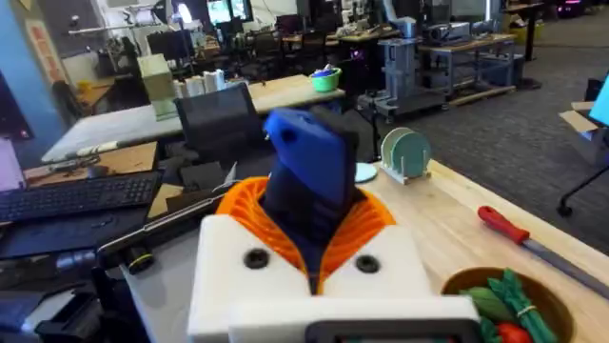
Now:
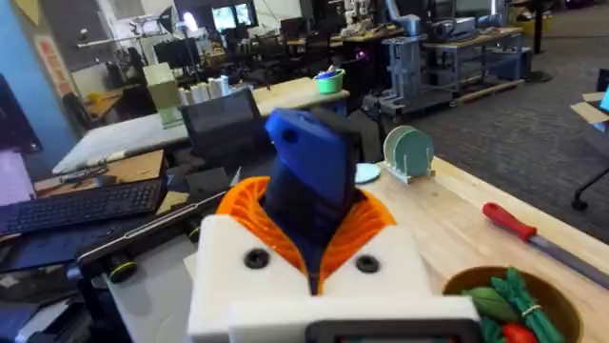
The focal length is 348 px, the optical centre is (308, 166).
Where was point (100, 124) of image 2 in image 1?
[91, 113]
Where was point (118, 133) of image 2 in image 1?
[110, 123]
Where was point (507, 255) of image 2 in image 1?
[501, 258]
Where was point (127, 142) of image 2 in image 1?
[119, 133]
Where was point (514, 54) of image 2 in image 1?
[506, 61]
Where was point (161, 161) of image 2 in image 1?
[154, 153]
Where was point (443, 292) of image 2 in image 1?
[442, 293]
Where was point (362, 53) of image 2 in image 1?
[356, 53]
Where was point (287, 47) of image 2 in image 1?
[282, 43]
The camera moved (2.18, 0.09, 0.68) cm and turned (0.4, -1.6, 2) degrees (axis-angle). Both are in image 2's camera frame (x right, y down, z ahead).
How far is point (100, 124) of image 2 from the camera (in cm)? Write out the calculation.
Same point in image 1: (91, 113)
Lens distortion: small
With the camera's turn undone = (91, 113) rotated by (-0.4, 1.6, -2) degrees = (103, 124)
Shift in x = 103 - 100 = 3 px, too small to triangulate
Depth by eye ~ 363.8 cm
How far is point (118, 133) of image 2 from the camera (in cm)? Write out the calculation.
Same point in image 1: (110, 123)
Lens distortion: small
With the camera's turn undone = (110, 123) rotated by (-0.4, 1.6, -2) degrees = (122, 133)
Shift in x = 122 - 118 = 4 px, too small to triangulate
Depth by eye ~ 249.1 cm
